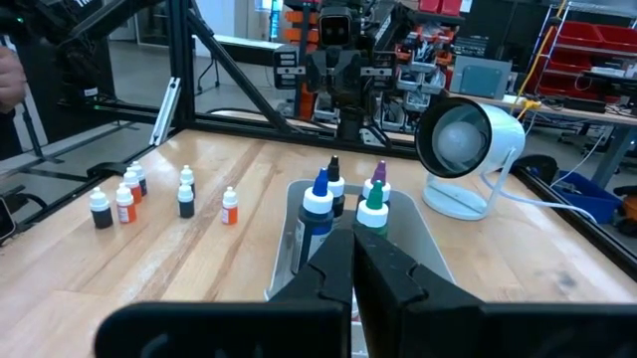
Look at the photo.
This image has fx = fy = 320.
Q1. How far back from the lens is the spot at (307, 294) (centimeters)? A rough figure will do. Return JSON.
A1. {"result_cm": 6}

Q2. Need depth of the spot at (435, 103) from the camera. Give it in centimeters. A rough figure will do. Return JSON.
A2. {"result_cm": 47}

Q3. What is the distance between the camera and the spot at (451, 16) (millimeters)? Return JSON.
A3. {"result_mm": 1966}

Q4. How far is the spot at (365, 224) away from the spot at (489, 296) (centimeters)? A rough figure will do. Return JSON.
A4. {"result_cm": 17}

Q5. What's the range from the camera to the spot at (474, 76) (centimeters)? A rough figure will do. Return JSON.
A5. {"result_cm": 205}

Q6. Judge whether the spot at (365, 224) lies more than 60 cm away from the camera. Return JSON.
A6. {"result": false}

